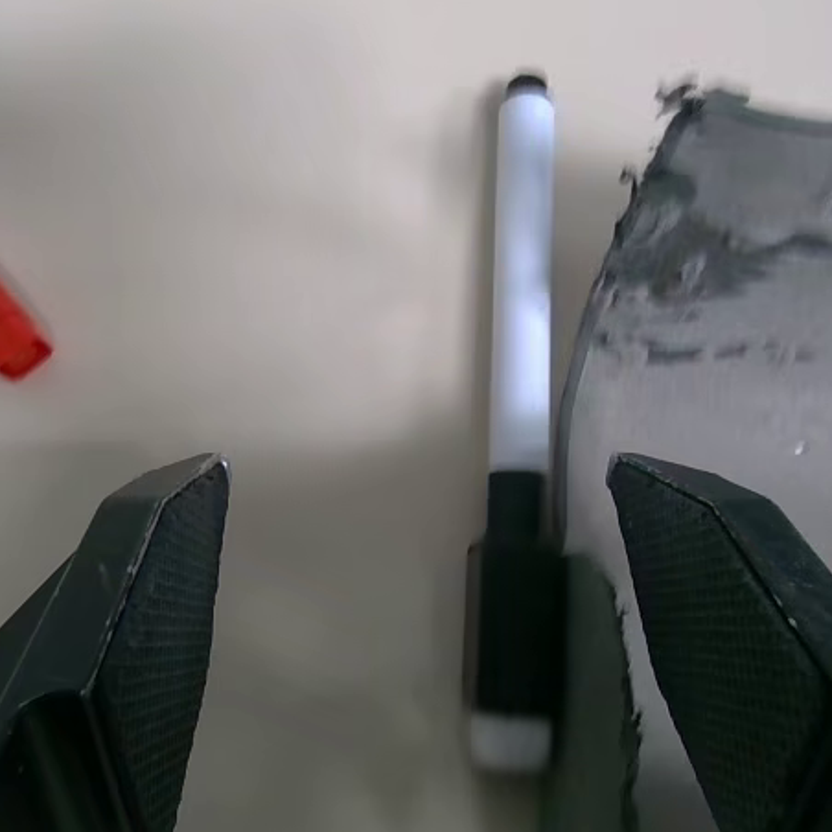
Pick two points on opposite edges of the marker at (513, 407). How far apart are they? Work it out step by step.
Real size ≈ 12.1 cm
Opposite edges: (513, 80), (513, 772)
Size in pixels = 772 - 80 = 692 px
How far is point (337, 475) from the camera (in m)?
0.120
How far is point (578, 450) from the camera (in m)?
0.119
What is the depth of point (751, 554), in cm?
6.9
